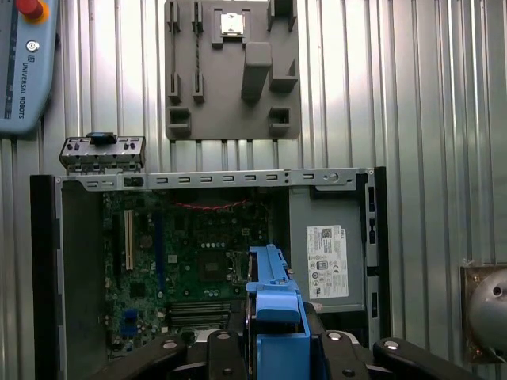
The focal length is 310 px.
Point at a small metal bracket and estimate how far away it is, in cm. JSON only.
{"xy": [103, 150], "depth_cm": 34.9}
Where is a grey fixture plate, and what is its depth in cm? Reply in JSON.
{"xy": [230, 71], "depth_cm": 48.5}
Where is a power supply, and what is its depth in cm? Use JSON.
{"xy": [329, 261], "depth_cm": 33.7}
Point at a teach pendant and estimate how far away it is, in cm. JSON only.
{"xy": [24, 63], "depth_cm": 44.0}
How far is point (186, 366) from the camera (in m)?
0.101
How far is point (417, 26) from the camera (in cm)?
51.3
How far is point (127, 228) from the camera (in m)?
0.453
